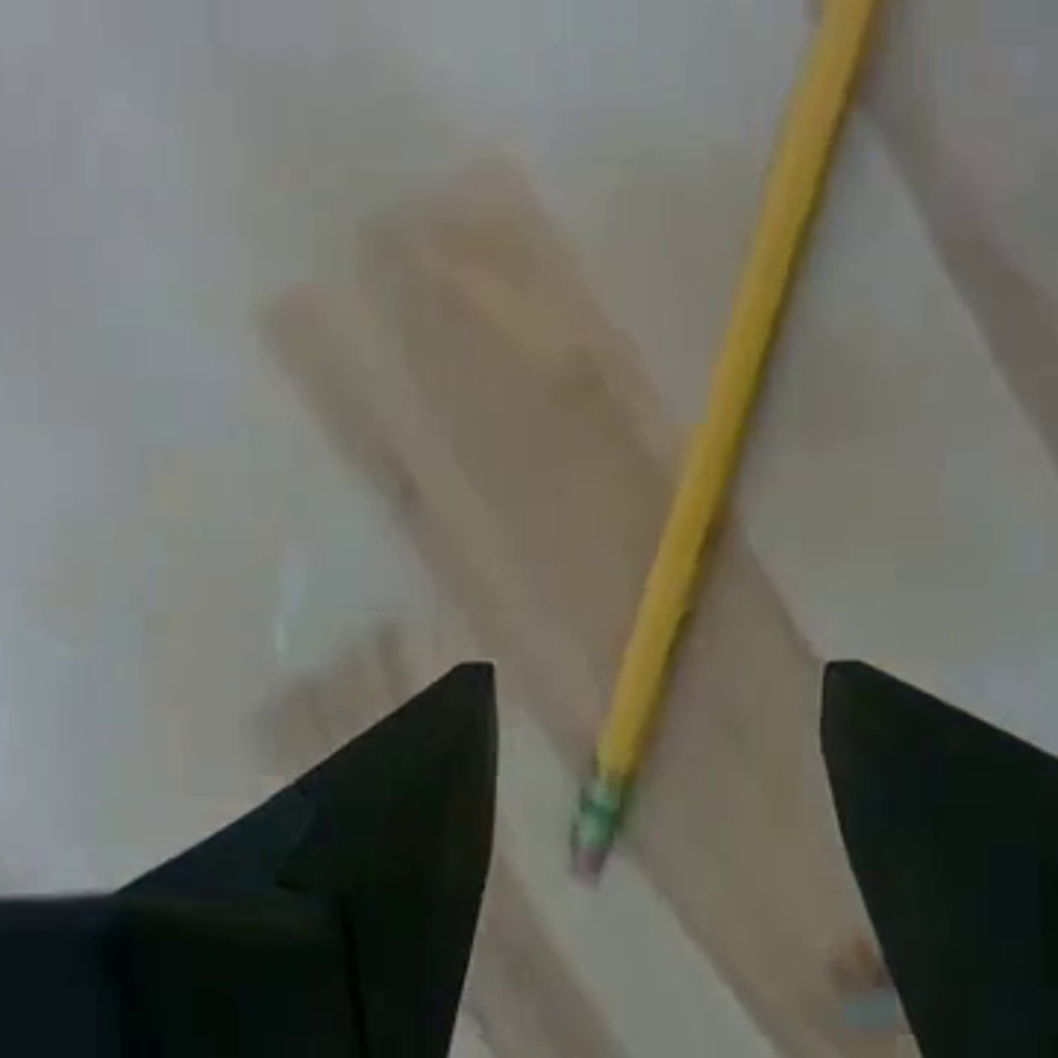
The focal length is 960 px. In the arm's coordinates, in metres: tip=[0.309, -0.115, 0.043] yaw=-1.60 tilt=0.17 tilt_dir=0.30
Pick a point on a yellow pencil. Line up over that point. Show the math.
Yellow pencil: at (721, 442)
Where the gripper would land: (656, 617)
Gap right in the picture: about 0.009 m
Gap up in the picture: about 0.026 m
Picture right, in the arm's axes = (cos(yaw), sin(yaw)) = (cos(-1.60), sin(-1.60)) = (-0.029, -1.000)
Picture up, in the arm's axes = (-sin(yaw), cos(yaw)) = (1.000, -0.029)
Move = gap right * picture right + gap up * picture up = 0.009 * (-0.029, -1.000) + 0.026 * (1.000, -0.029) = (0.026, -0.010) m
Target = tip + move = (0.309, -0.115) + (0.026, -0.010) = (0.335, -0.125) m
Length of the move = sqrt(0.026^2 + (-0.010)^2) = 0.028 m
Already lined up (within 0.02 m)? 0.028 >= 0.02, so no
